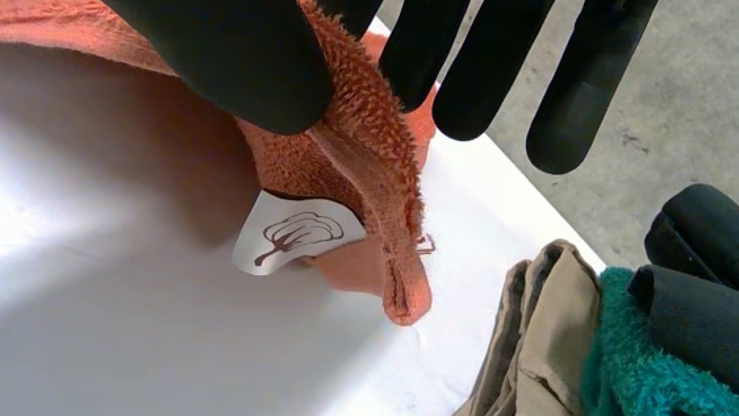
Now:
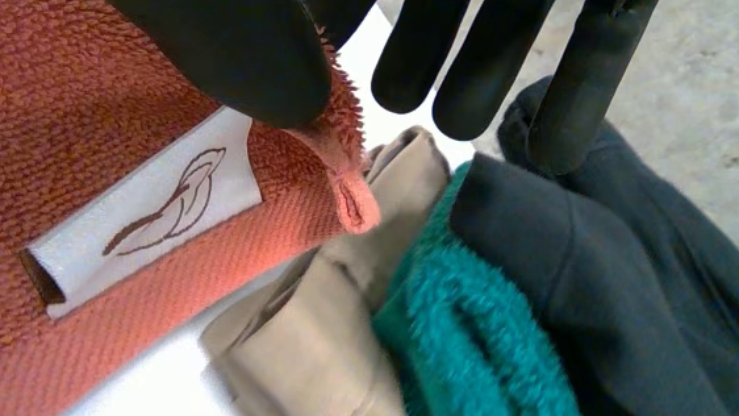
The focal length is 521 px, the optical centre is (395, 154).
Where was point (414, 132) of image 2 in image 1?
[559, 246]
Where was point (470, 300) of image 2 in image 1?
[689, 403]
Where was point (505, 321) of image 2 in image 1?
out of view
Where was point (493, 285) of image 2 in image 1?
[708, 387]
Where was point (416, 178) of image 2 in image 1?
[571, 291]
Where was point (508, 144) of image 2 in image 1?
[660, 249]
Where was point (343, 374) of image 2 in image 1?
out of view
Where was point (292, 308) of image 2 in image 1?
out of view
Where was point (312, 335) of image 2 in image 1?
out of view
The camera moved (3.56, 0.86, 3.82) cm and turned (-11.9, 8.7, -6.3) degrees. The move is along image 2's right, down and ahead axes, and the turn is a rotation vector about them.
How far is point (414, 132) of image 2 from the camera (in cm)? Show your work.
Match in image 1: (559, 246)
Lens distortion: small
Corrected for the turn = (559, 246) rotated by (11.9, -8.7, 6.3) degrees = (469, 148)
Parallax in x = 469 − 414 = 55 px
Pixels from centre = 469 − 395 = 74 px
Depth = (focal length × move right − pixels from centre × move ahead) / parallax = (521 × 3.56 − 74 × 3.82) / 55 = (1854.76 − 282.68) / 55 = 1572.08 / 55 = 28.6 cm
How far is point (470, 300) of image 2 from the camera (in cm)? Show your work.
Match in image 1: (689, 403)
Lens distortion: small
Corrected for the turn = (689, 403) rotated by (11.9, -8.7, 6.3) degrees = (556, 291)
Parallax in x = 556 − 470 = 86 px
Pixels from centre = 556 − 395 = 161 px
Depth = (focal length × move right − pixels from centre × move ahead) / parallax = (521 × 3.56 − 161 × 3.82) / 86 = (1854.76 − 615.02) / 86 = 1239.74 / 86 = 14.4 cm
